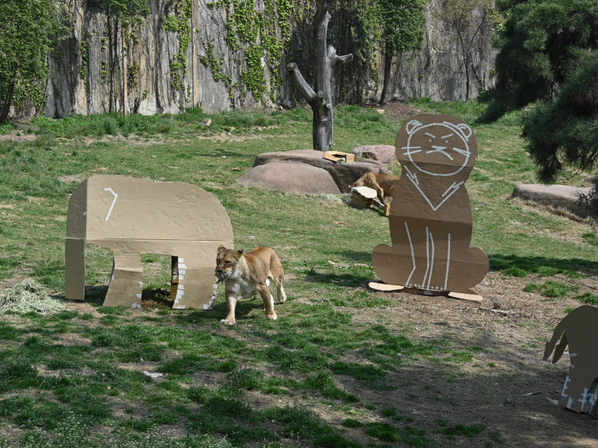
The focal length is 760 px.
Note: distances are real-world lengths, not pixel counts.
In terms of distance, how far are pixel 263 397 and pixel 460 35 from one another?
26.5 m

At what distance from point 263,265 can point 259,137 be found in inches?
583

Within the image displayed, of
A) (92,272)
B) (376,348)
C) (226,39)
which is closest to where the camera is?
(376,348)

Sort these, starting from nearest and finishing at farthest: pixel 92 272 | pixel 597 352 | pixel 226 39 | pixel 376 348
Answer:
pixel 597 352 < pixel 376 348 < pixel 92 272 < pixel 226 39

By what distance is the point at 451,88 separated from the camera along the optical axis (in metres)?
30.6

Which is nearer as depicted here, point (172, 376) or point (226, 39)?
point (172, 376)

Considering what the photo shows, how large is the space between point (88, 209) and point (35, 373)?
2.62 meters

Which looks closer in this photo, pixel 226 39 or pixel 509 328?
pixel 509 328

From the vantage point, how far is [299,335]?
794 cm

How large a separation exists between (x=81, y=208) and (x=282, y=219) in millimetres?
6890

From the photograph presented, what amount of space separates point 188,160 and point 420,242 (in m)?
9.67

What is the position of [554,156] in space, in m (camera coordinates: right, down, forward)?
(4.41, -1.16, 12.89)

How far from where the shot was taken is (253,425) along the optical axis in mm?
5653

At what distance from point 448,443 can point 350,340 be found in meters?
2.43

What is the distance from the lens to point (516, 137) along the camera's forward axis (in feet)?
84.2

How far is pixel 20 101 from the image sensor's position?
66.3 feet

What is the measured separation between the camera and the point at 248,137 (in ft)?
74.0

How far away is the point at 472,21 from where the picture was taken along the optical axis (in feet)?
99.4

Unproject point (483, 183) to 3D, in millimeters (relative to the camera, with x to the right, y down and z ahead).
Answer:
(4906, -1072, 19941)

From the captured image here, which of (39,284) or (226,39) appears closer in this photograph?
(39,284)

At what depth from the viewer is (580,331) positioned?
6.56 m

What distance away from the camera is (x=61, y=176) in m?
15.8

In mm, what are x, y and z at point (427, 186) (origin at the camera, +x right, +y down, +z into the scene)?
(1741, -514, 10202)
